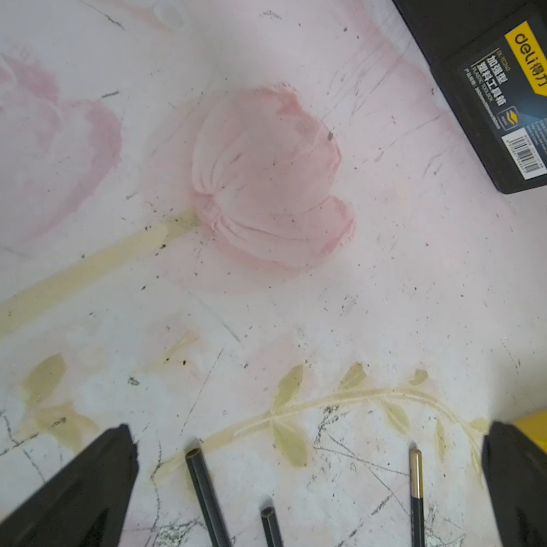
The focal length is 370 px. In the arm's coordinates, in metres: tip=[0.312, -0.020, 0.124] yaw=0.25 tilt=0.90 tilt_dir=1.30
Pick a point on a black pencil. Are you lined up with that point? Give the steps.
Black pencil: at (193, 457)
Going straight down, the gripper lands at: (193, 403)
Offset right in the image ≈ 0.001 m
Offset up in the image ≈ -0.022 m
Image right, in the arm's axes = (cos(yaw), sin(yaw)) = (cos(0.25), sin(0.25)) = (0.969, 0.247)
Image up, in the arm's axes = (-sin(yaw), cos(yaw)) = (-0.247, 0.969)
Move = offset right · image right + offset up · image up = 0.001 · (0.969, 0.247) + (-0.022) · (-0.247, 0.969) = (0.006, -0.021) m
Target = tip + move = (0.312, -0.020) + (0.006, -0.021) = (0.318, -0.041) m
Distance to move = √(0.006² + (-0.021)²) = 0.022 m
Lined up (within 0.02 m)? 0.022 ≥ 0.02, so no
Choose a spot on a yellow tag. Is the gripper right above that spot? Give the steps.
Yellow tag: at (523, 41)
Going straight down, the gripper lands at: (193, 403)
Offset right in the image ≈ 0.188 m
Offset up in the image ≈ 0.218 m
Image right, in the arm's axes = (cos(yaw), sin(yaw)) = (cos(0.25), sin(0.25)) = (0.969, 0.247)
Image up, in the arm's axes = (-sin(yaw), cos(yaw)) = (-0.247, 0.969)
Move = offset right · image right + offset up · image up = 0.188 · (0.969, 0.247) + 0.218 · (-0.247, 0.969) = (0.128, 0.258) m
Target = tip + move = (0.312, -0.020) + (0.128, 0.258) = (0.440, 0.238) m
Distance to move = √(0.128² + 0.258²) = 0.288 m
Lined up (within 0.02 m)? 0.288 ≥ 0.02, so no
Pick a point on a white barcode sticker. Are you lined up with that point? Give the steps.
White barcode sticker: at (519, 142)
Going straight down, the gripper lands at: (193, 403)
Offset right in the image ≈ 0.236 m
Offset up in the image ≈ 0.176 m
Image right, in the arm's axes = (cos(yaw), sin(yaw)) = (cos(0.25), sin(0.25)) = (0.969, 0.247)
Image up, in the arm's axes = (-sin(yaw), cos(yaw)) = (-0.247, 0.969)
Move = offset right · image right + offset up · image up = 0.236 · (0.969, 0.247) + 0.176 · (-0.247, 0.969) = (0.185, 0.229) m
Target = tip + move = (0.312, -0.020) + (0.185, 0.229) = (0.497, 0.209) m
Distance to move = √(0.185² + 0.229²) = 0.294 m
Lined up (within 0.02 m)? 0.294 ≥ 0.02, so no
